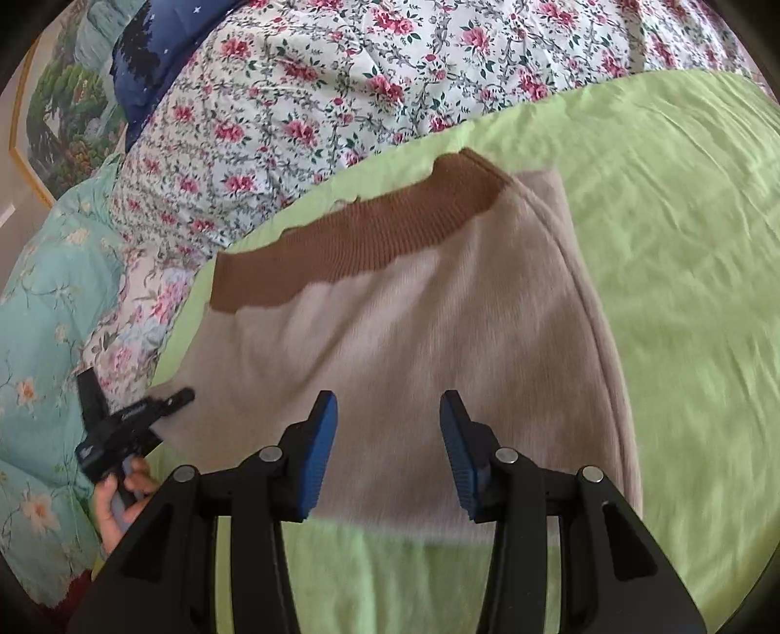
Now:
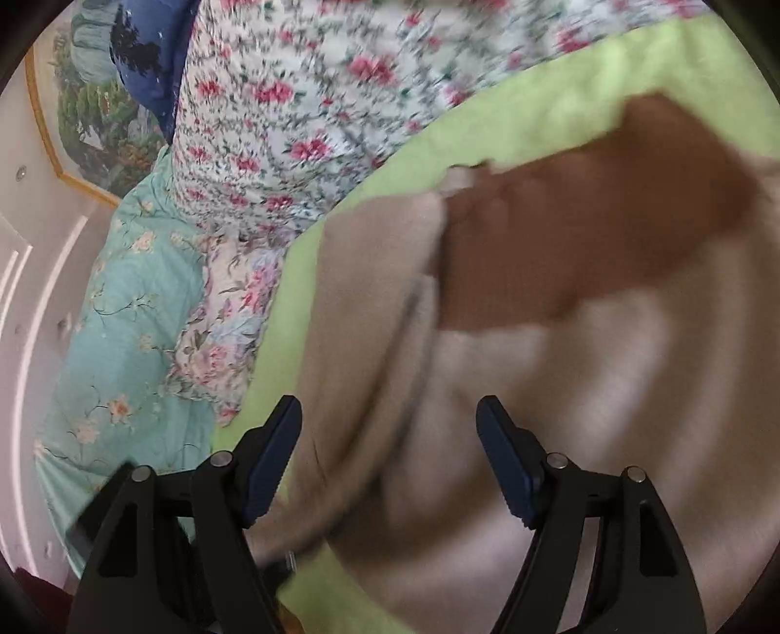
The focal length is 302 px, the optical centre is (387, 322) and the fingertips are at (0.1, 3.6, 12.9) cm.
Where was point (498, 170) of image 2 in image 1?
[363, 200]
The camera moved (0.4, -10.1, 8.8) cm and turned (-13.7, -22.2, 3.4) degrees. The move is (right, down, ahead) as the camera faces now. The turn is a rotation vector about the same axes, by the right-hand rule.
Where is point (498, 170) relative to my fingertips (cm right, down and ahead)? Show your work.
Match in image 1: (363, 200)
Lens distortion: too large to triangulate
Depth by eye ≈ 16.7 cm
Right of the camera ≈ 7.1 cm
Down from the camera ≈ -9.8 cm
Offset = (right, down, depth) − fingertips = (7.1, -9.8, 16.7) − (0.1, 3.6, 12.9) = (7.0, -13.4, 3.8) cm
Between the fingers? no
